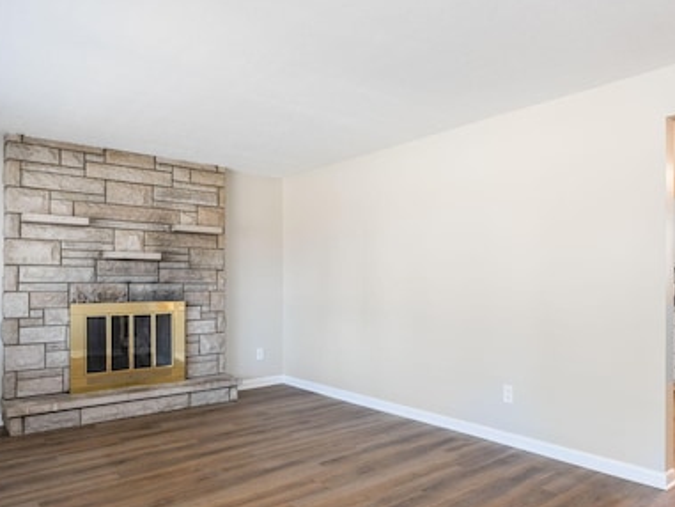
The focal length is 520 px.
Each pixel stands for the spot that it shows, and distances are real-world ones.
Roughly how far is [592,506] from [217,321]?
387cm

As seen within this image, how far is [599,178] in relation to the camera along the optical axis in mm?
3128

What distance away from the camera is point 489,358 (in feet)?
12.1

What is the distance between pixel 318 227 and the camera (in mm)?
5526

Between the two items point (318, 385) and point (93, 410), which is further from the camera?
point (318, 385)

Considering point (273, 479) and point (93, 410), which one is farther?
point (93, 410)

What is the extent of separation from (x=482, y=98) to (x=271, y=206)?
3.14 metres

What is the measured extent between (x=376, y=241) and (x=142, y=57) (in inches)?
99.7

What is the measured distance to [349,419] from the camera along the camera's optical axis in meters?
4.32

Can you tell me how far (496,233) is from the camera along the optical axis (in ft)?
12.2

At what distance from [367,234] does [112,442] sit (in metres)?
2.70

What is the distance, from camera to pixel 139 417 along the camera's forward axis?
4.51m

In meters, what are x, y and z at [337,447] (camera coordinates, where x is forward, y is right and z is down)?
(3.57, 0.01, 1.37)

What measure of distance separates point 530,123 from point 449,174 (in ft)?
2.51

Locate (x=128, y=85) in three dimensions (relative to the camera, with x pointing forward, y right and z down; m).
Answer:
(3.30, -1.25, -1.00)

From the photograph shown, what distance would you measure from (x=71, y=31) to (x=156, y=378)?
330 centimetres

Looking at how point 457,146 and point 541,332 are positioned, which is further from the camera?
point 457,146

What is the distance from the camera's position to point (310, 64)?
2.93m

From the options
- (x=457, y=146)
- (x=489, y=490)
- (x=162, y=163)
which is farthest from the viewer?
(x=162, y=163)

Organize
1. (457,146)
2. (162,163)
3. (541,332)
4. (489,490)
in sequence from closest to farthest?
(489,490) < (541,332) < (457,146) < (162,163)

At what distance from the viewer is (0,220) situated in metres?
4.44

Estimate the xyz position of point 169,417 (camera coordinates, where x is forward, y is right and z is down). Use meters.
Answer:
(4.49, -1.44, 1.43)

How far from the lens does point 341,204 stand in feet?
17.2
